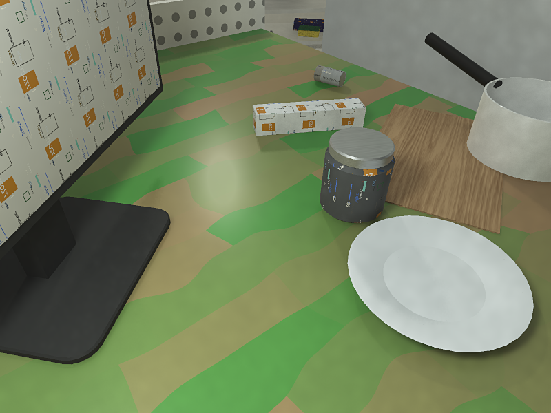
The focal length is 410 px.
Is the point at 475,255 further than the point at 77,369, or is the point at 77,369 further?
the point at 475,255

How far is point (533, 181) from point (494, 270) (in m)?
0.241

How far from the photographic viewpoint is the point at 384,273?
18.15 inches

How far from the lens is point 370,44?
49.96 inches

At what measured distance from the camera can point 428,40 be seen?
0.768 meters

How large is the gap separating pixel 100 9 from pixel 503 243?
0.548 m

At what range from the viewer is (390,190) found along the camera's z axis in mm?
588

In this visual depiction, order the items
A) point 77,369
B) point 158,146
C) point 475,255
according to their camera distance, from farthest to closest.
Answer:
point 158,146
point 475,255
point 77,369

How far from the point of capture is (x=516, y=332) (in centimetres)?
39.0

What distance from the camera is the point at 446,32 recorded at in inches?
42.19

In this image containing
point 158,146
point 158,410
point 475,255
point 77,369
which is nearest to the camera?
point 158,410

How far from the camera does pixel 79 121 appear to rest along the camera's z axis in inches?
17.25

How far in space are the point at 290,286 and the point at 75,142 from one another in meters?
0.278

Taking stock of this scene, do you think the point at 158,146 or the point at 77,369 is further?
the point at 158,146

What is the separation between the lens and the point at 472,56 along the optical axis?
1.045 metres

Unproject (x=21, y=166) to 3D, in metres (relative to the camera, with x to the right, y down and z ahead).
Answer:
(-0.227, -0.036, 0.363)

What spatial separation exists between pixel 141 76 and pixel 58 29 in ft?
0.574

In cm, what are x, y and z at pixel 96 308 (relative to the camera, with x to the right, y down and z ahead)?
(-17.9, 10.2, 40.8)

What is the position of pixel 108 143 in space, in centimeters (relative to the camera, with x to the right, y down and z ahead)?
(-20.5, -7.7, 50.1)

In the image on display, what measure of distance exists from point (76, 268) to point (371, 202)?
0.350 m

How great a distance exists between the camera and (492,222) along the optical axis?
53.7 centimetres

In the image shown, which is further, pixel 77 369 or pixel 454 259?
pixel 454 259

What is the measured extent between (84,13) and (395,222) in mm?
423
